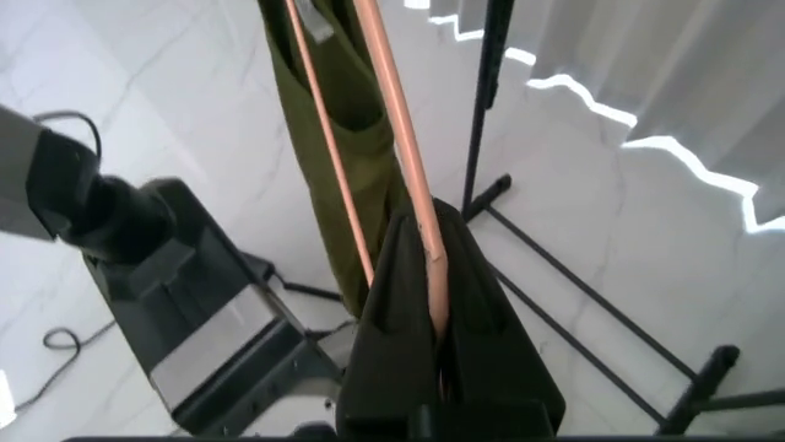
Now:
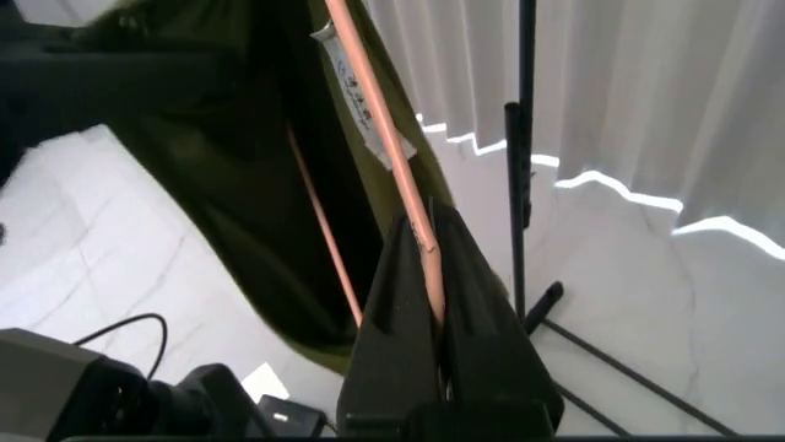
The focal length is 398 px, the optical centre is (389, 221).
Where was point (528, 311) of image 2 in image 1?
[475, 196]
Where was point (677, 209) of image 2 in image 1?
[631, 124]
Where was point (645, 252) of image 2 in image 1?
[593, 160]
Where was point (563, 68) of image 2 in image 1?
out of view
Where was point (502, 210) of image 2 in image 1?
[470, 101]
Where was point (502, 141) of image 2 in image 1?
[481, 30]
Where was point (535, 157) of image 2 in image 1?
[511, 51]
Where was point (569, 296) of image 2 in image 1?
[516, 190]
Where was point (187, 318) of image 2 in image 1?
[137, 166]
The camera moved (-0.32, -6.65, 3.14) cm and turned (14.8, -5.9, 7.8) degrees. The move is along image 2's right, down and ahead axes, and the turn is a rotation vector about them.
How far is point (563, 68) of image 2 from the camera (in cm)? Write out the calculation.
In image 1: out of view, so can't triangulate
Estimated depth ≈ 123.4 cm
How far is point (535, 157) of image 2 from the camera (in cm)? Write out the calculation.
In image 1: (511, 51)
Lens distortion: small
With the camera's turn undone = (511, 51) rotated by (-14.8, 5.9, -7.8) degrees = (529, 142)
Parallax in y = 142 - 157 = -15 px
Pixels from centre = 142 - 221 = -79 px
Depth = (focal length · move down - pixels from centre · move ahead) / parallax = (398 · (-6.65) - (-79) · 3.14) / (-15) = (-2646.7 - (-248.06)) / (-15) = -2398.64 / (-15) = 159.9 cm
